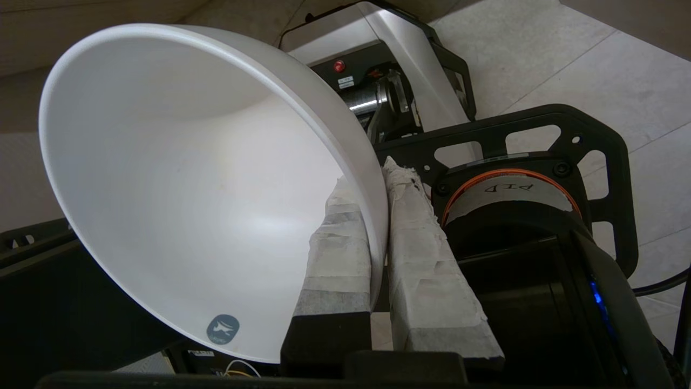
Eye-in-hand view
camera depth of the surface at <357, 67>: 86.3 cm
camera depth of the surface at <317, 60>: 86.4 cm
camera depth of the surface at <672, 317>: 126.1 cm
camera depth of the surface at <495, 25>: 94.0 cm
